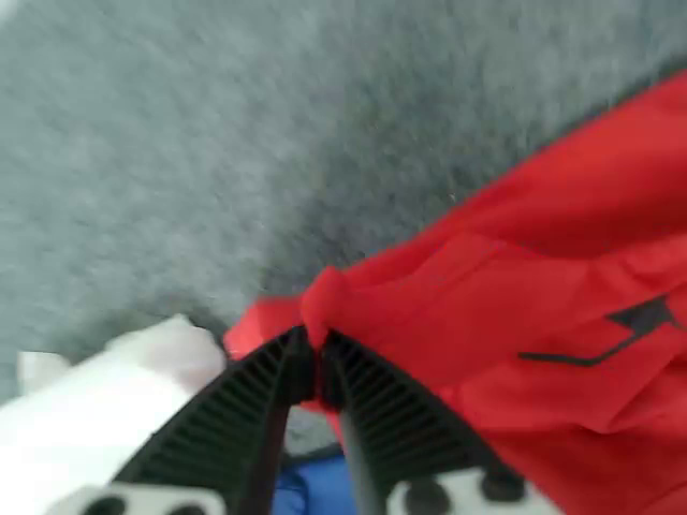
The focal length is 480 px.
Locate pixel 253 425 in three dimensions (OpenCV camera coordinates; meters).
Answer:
(-0.017, 0.033, 0.094)

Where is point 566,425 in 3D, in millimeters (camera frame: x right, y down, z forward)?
(102, 76, 220)

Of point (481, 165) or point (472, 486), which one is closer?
point (472, 486)

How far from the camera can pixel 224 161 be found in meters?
0.283

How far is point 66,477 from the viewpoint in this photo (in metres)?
0.226

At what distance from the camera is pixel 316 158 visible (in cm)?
27.1

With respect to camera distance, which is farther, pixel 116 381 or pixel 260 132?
pixel 260 132

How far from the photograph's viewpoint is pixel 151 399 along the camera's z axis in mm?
231

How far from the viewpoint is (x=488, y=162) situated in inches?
9.85

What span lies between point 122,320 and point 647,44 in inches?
12.60

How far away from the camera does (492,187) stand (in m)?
0.240

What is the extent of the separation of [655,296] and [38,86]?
0.373 metres

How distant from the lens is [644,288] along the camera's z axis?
0.712 ft

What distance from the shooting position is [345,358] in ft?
0.393

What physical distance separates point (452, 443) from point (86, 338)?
27.5 centimetres

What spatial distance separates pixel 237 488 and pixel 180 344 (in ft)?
0.602

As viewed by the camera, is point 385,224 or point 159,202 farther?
point 159,202
